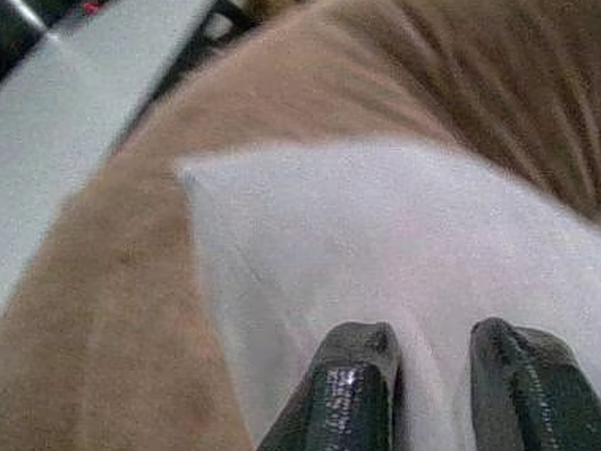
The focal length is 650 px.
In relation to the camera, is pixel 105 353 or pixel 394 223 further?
pixel 105 353

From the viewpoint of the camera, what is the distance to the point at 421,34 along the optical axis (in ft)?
1.839

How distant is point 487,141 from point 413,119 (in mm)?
83

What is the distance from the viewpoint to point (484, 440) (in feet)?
0.262

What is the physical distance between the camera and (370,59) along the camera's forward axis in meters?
0.551

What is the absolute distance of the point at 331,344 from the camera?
0.284 feet

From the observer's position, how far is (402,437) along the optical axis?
0.281ft

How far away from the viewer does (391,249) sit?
0.443 feet

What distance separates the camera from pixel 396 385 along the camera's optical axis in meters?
0.095

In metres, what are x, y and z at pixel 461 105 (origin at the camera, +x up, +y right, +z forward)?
(0.105, 0.141, 0.560)

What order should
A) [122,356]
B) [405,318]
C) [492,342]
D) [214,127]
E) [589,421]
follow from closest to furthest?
1. [589,421]
2. [492,342]
3. [405,318]
4. [122,356]
5. [214,127]

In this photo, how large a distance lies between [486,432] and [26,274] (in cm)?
37.7

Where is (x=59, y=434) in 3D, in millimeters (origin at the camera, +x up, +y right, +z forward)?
(-101, -116, 320)

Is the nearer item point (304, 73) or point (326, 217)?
point (326, 217)

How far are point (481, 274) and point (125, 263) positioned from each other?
30.2 centimetres

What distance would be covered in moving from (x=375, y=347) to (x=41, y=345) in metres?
0.317

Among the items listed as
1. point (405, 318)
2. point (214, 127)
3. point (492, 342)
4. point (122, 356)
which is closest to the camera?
point (492, 342)

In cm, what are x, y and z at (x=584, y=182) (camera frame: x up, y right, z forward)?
(4.2, 26.9, 58.9)

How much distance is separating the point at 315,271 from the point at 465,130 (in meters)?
0.452

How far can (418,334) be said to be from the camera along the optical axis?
0.113 meters

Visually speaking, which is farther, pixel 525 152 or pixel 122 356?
pixel 525 152

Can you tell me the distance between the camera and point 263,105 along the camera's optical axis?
0.494 meters

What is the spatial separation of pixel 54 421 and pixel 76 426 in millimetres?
12
